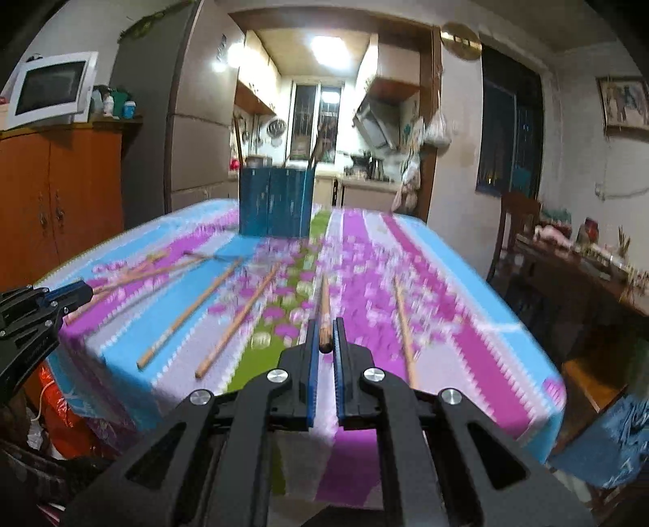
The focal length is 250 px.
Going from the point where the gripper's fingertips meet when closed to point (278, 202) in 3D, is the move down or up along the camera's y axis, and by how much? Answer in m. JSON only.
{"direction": "up", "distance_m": 0.157}

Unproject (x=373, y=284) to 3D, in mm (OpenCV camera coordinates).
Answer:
(65, 22, 334)

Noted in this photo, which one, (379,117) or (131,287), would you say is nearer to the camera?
(131,287)

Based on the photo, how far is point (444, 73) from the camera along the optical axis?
3.810ft

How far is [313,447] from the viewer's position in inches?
5.16

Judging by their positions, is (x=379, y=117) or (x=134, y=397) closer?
(x=134, y=397)

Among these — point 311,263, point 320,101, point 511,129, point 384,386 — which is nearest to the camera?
point 384,386

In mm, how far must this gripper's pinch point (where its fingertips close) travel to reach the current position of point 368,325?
128

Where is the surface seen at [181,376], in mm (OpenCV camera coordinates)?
(-112, 84, 156)

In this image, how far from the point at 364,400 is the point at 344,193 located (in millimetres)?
1839

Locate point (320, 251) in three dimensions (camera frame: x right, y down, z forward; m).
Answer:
(-0.010, -0.028, 0.429)

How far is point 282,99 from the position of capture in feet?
10.005

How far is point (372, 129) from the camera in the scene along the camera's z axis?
2.430 m

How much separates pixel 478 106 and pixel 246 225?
181.5 centimetres

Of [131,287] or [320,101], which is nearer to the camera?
[131,287]

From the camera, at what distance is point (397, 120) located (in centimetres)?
211.4

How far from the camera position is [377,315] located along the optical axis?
264 millimetres

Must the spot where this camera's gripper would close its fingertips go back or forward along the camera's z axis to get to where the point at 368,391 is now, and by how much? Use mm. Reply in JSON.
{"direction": "back", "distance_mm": 54}

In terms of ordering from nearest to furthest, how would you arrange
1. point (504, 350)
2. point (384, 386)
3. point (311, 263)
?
point (384, 386), point (504, 350), point (311, 263)

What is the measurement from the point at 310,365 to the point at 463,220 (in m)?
1.836

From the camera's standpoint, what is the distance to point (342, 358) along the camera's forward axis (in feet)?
0.299

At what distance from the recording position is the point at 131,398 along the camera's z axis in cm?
14.3

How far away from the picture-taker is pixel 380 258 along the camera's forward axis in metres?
0.428

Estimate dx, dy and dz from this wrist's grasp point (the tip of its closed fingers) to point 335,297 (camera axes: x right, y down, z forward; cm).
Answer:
(1.0, -0.2, 16.5)

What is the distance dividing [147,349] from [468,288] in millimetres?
424

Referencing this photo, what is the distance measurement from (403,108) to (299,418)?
260.0 cm

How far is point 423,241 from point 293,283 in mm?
390
